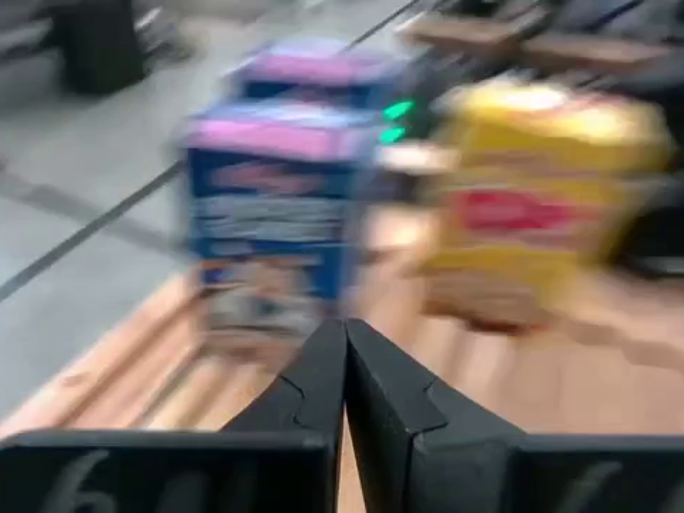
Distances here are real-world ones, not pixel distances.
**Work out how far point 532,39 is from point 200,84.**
230.8cm

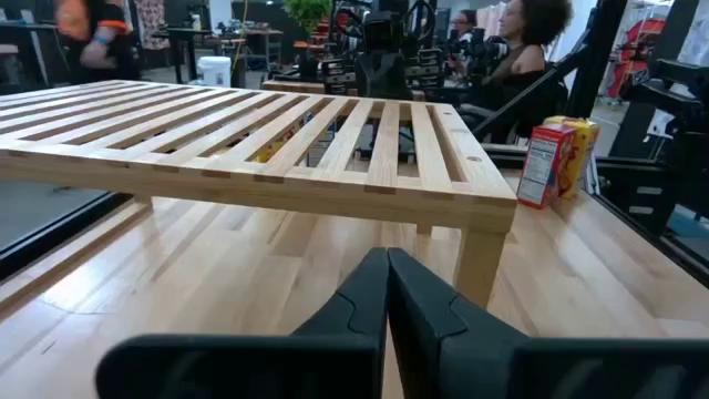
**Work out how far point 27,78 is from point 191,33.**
166.7cm

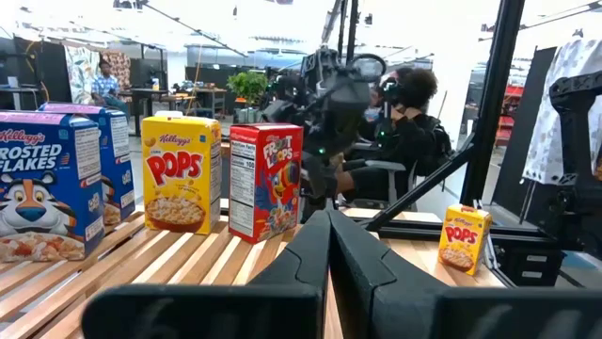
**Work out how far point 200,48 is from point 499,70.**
481.4cm

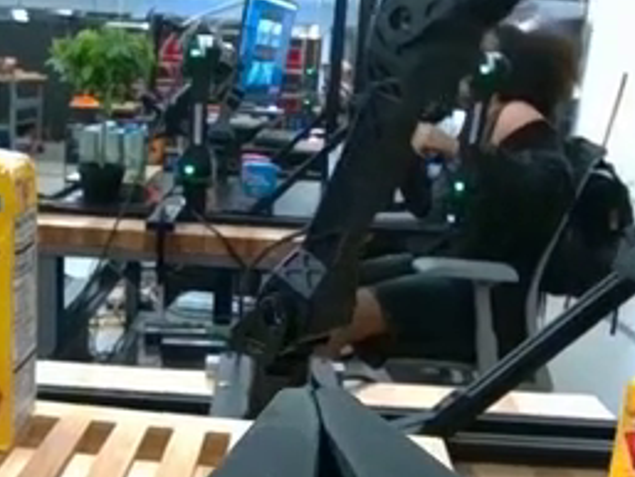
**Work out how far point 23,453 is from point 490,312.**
190.3cm

